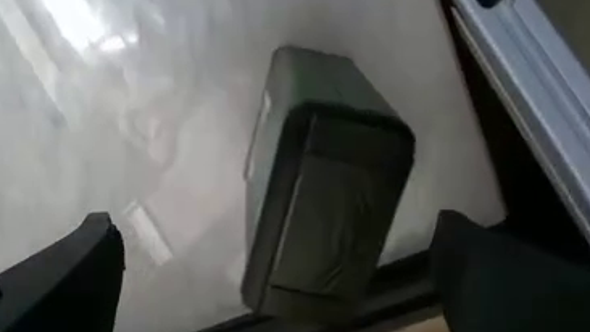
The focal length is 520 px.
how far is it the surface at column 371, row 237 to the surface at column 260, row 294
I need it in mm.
32 millimeters
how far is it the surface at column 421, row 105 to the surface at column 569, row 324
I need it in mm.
135 millimeters
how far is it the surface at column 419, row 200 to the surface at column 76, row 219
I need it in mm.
141 millimeters
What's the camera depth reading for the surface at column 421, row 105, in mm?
202 millimeters
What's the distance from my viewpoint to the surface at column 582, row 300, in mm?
74 millimeters
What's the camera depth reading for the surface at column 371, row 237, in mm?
134 millimeters
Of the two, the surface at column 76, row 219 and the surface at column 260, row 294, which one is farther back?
The surface at column 76, row 219
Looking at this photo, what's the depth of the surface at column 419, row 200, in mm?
216 millimeters
